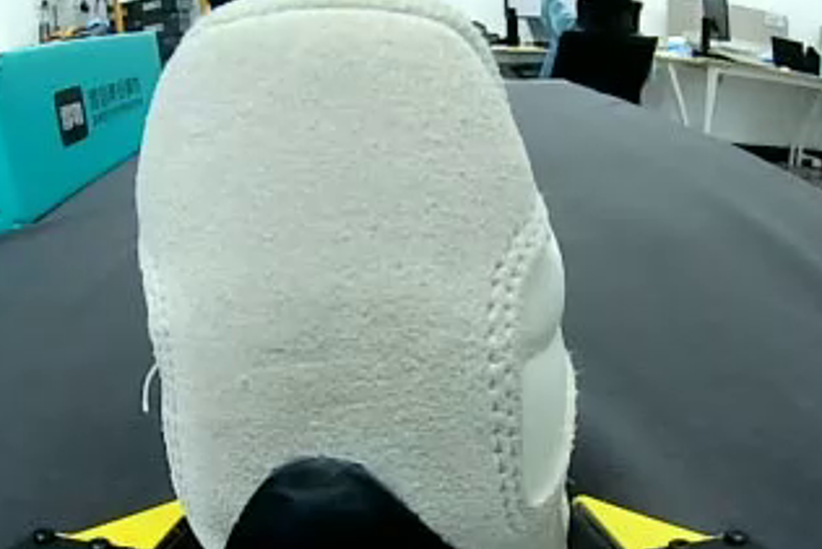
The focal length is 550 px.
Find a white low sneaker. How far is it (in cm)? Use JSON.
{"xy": [347, 290], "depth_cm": 6.7}
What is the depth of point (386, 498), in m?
0.07
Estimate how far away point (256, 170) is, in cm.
6.6
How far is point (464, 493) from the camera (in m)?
0.07
